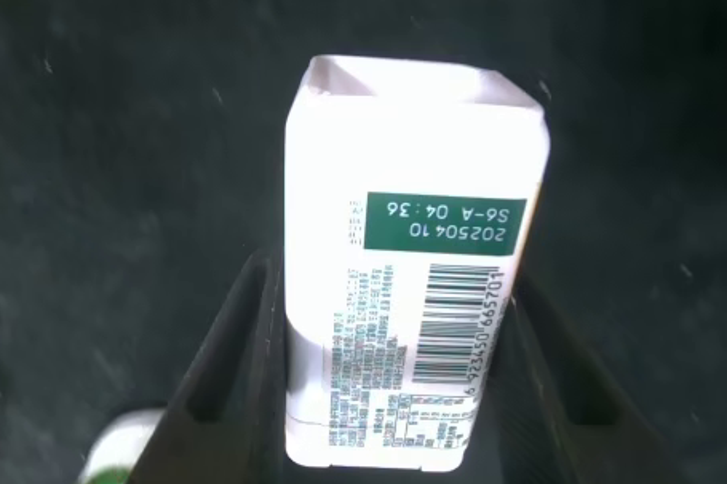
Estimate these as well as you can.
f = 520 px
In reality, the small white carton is 4.4 cm wide.
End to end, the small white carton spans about 9.2 cm.
